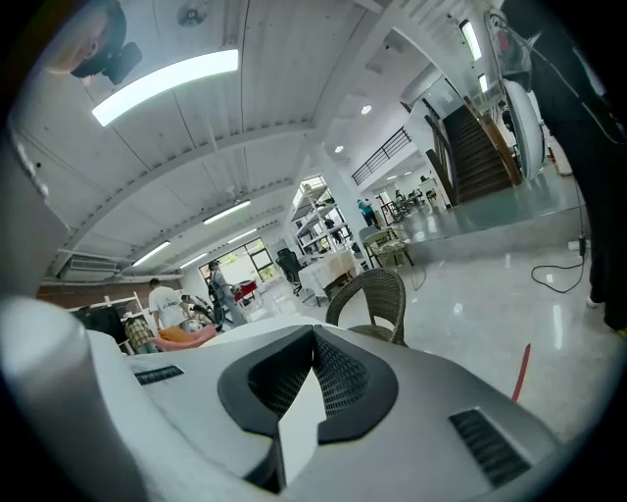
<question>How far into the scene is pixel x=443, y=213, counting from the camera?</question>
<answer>223.3 centimetres</answer>
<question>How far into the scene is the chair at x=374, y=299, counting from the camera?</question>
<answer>65.5 centimetres</answer>
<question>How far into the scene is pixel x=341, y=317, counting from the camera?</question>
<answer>151.2 centimetres</answer>
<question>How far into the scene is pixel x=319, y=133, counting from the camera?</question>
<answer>205.3 centimetres</answer>
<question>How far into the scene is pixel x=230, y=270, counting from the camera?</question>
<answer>429.2 centimetres</answer>
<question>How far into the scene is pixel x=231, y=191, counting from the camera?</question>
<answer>244.3 centimetres</answer>
